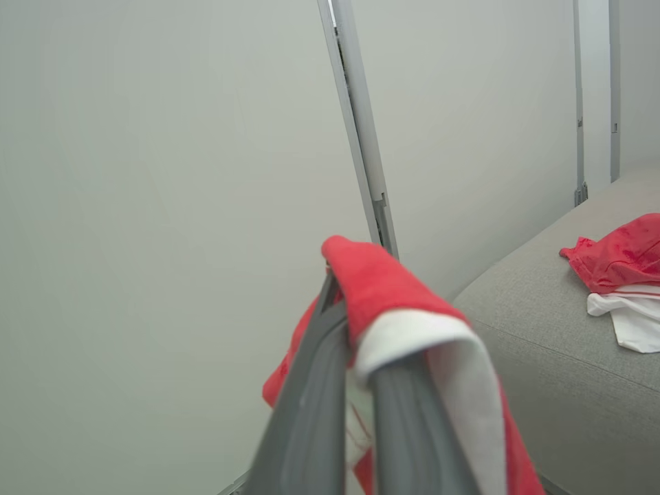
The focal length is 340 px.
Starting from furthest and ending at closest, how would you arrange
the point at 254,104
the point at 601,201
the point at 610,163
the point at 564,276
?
the point at 610,163, the point at 601,201, the point at 254,104, the point at 564,276

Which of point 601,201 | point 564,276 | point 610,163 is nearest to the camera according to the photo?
point 564,276

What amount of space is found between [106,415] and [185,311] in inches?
7.57

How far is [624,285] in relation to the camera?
0.401 m

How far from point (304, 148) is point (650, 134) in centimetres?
134.5

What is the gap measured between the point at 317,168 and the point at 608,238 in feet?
1.674

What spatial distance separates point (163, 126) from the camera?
528 millimetres

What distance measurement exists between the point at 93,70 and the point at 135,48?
65mm

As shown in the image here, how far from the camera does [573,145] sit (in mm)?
1259

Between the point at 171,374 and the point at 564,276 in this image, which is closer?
the point at 564,276

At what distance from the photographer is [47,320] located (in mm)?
494

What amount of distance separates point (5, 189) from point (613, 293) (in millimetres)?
806

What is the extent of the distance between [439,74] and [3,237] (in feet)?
2.900

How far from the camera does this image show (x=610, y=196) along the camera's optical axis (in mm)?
749

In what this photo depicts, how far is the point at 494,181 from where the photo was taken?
1.006m

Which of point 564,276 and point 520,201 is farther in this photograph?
point 520,201

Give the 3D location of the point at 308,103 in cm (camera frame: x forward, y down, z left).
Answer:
(64.5, -27.8, 4.0)

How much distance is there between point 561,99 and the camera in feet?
3.763

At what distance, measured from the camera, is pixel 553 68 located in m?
1.083

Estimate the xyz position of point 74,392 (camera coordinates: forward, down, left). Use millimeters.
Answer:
(525, 214, 376)

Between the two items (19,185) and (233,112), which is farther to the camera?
(233,112)

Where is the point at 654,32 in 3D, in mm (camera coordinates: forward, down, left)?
(969, -742, -1112)

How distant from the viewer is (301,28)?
2.001 feet
